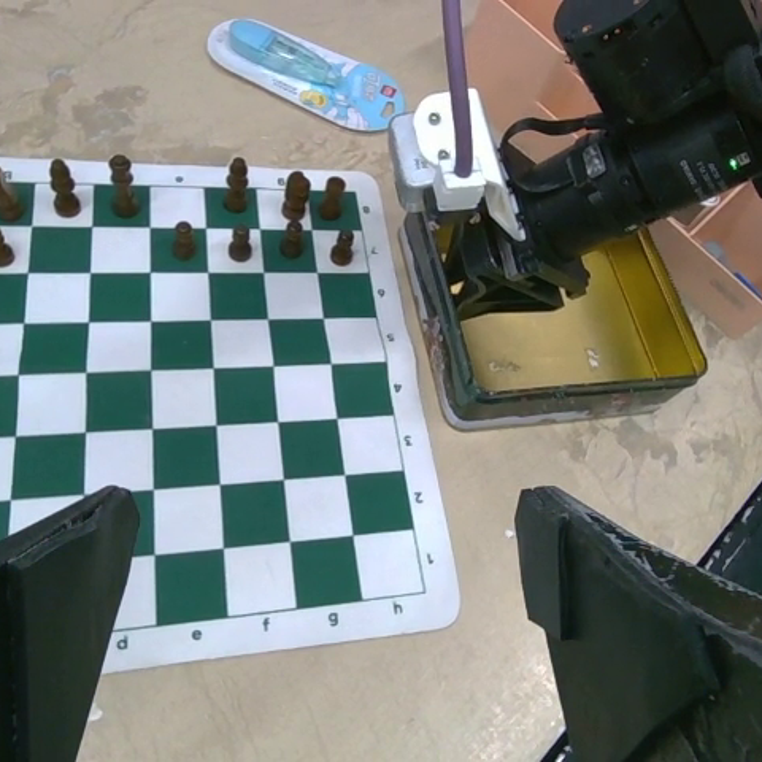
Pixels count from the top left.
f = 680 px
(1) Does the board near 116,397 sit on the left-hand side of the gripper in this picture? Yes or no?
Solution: Yes.
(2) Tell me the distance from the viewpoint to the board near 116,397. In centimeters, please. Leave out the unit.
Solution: 40.2
